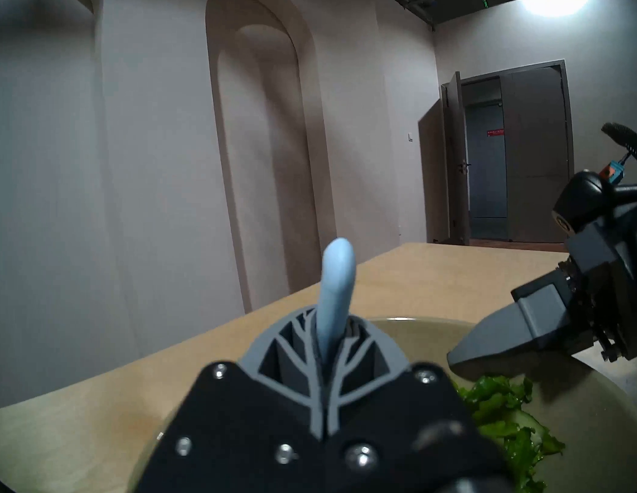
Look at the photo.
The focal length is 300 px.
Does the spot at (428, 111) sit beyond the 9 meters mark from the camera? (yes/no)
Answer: no
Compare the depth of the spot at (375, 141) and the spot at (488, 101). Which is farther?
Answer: The spot at (488, 101) is further away.
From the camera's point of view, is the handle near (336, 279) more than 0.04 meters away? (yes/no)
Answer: yes
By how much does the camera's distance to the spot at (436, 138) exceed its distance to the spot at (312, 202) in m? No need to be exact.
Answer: Close to 1.6 meters.
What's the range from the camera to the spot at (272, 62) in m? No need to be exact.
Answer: Its depth is about 1.8 meters.
